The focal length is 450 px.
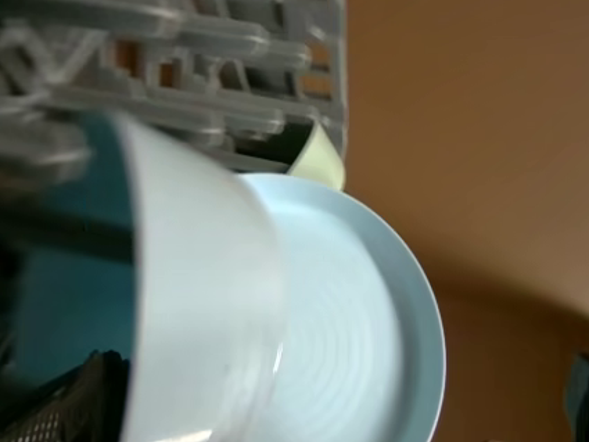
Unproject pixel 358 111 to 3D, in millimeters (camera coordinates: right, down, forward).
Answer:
(92, -156, 633)

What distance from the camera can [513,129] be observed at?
569 millimetres

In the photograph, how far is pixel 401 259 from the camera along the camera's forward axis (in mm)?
257

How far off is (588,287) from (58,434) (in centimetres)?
108.4

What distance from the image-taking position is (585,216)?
27.21 inches

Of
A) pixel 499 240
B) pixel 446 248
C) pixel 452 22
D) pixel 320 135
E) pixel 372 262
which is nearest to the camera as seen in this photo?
pixel 372 262

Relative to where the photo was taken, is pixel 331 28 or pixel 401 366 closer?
pixel 401 366

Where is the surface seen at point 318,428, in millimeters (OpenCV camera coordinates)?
(12, 105, 229)

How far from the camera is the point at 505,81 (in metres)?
0.501

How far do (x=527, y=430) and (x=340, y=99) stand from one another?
106.9 centimetres

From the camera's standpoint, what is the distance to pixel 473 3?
0.428 m

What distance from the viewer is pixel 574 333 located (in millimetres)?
1107

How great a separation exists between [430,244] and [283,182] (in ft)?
2.441

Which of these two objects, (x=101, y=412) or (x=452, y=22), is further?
(x=452, y=22)

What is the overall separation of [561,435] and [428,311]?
1098mm

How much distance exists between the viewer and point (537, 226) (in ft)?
2.487

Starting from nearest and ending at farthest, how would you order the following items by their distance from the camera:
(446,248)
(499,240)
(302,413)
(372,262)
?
(302,413), (372,262), (499,240), (446,248)

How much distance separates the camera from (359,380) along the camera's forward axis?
24.3cm

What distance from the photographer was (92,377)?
8.7 centimetres

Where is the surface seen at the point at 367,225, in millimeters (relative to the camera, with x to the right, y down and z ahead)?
(45, 2, 269)

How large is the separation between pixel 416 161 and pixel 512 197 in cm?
17.4

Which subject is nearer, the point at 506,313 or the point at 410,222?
the point at 410,222

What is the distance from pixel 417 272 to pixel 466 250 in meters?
0.731
